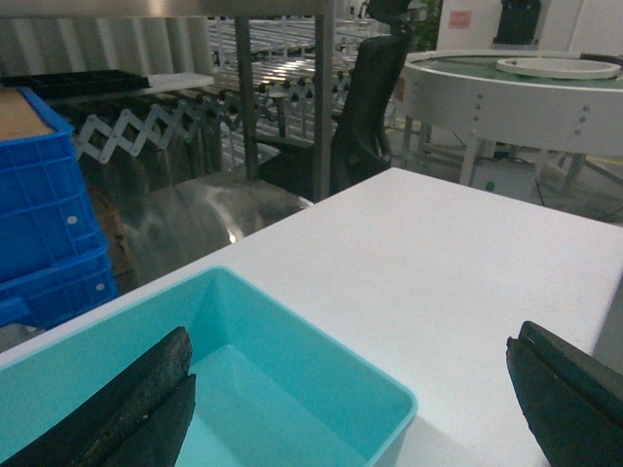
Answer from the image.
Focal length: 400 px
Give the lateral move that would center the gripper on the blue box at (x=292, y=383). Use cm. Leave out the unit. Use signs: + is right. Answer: -3.4
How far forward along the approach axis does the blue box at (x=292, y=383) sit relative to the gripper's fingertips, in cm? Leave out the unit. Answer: 17.6
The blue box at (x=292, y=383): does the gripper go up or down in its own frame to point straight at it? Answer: down
